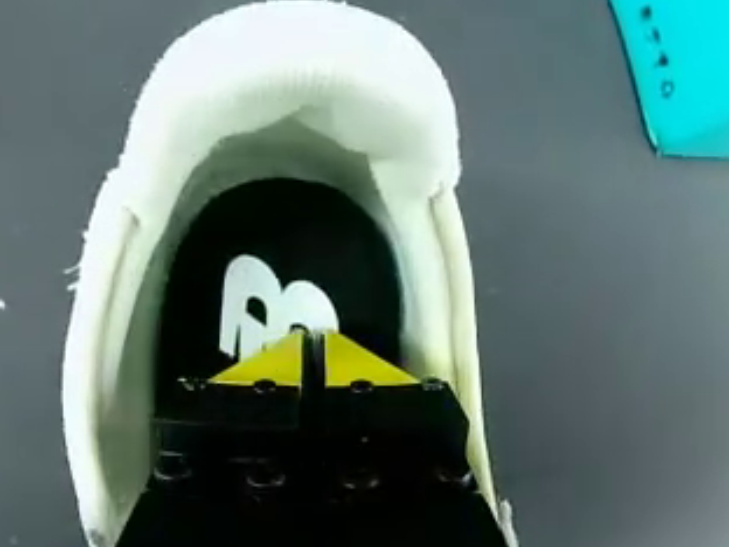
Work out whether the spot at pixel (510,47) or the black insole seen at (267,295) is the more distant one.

the spot at pixel (510,47)

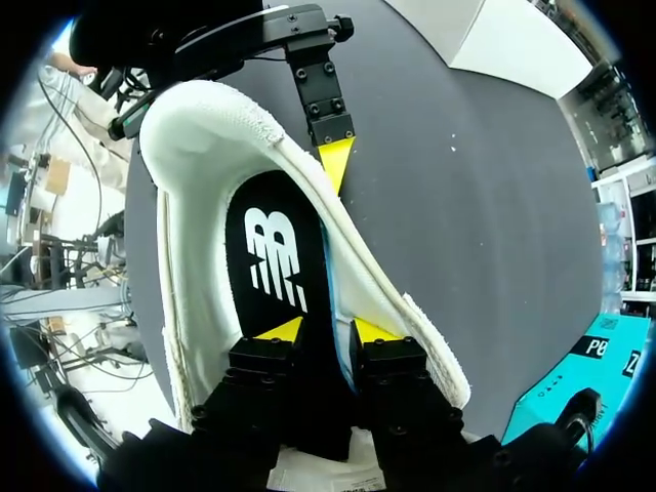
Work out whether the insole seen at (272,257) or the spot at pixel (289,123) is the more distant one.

the spot at pixel (289,123)

